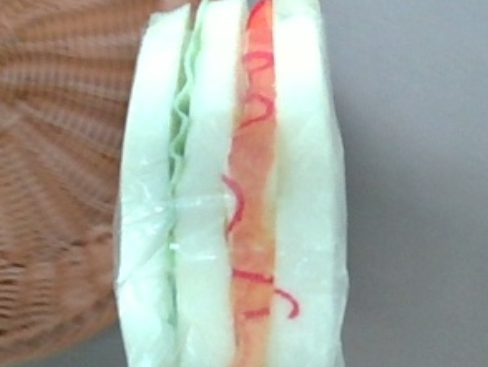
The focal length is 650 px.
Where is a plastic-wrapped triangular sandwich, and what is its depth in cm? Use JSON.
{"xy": [233, 284], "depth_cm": 12.6}
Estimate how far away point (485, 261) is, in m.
0.34
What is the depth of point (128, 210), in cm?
13.4
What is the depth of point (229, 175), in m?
0.13
